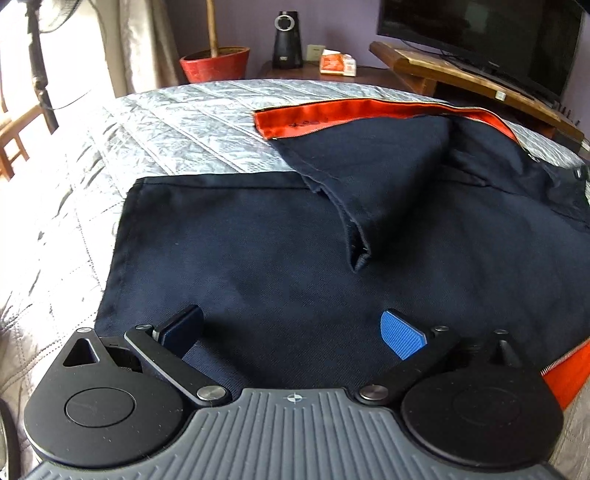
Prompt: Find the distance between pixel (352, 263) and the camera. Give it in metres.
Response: 0.170 m

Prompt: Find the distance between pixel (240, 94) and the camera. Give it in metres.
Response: 0.371 m

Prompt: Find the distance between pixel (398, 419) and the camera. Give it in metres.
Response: 0.050 m

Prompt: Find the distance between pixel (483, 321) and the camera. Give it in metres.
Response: 0.146 m

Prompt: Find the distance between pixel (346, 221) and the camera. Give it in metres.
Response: 0.172 m

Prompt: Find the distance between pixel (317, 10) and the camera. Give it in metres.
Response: 0.873 m

